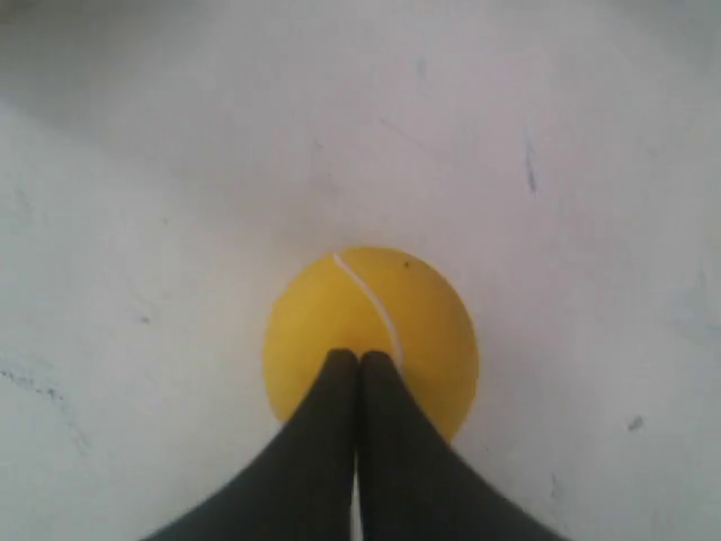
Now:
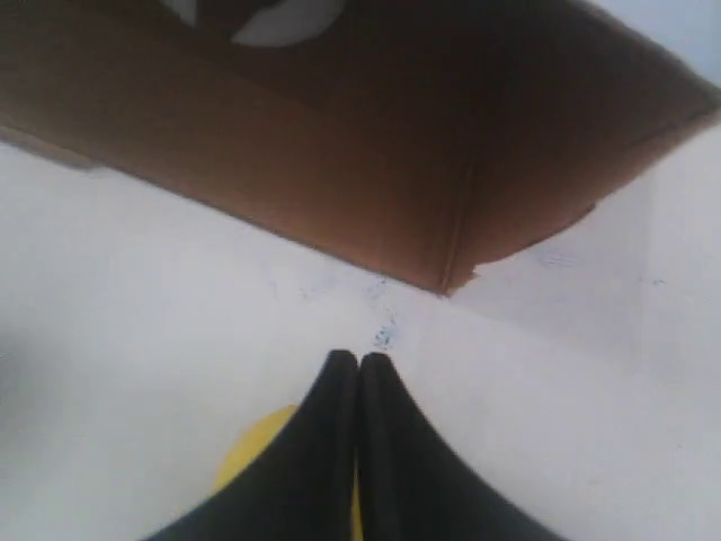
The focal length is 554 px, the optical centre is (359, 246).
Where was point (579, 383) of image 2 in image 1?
[658, 59]
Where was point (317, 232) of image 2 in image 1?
out of view
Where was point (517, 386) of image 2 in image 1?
[606, 48]
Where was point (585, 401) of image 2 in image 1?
[660, 75]
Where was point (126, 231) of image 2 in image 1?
out of view
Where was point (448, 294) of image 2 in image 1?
out of view
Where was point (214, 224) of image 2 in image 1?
out of view
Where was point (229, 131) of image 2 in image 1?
out of view
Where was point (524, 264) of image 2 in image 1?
out of view
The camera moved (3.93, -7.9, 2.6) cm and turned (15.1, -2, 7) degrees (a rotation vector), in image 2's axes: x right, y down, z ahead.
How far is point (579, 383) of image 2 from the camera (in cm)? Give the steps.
In image 1: (658, 59)
Lens distortion: small
With the camera's turn undone = (658, 59) rotated by (-15.1, 2, -7) degrees = (649, 175)
Parallax in y = 175 - 383 = -208 px
Pixels from centre = 175 - 246 = -71 px
Depth = (focal length * move down - pixels from centre * move ahead) / parallax = (554 * (-7.9) - (-71) * 2.6) / (-208) = (-4376.6 - (-184.6)) / (-208) = -4192 / (-208) = 20.2 cm
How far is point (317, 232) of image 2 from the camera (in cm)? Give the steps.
In image 1: out of view, so can't triangulate
Estimated depth ~ 19.7 cm
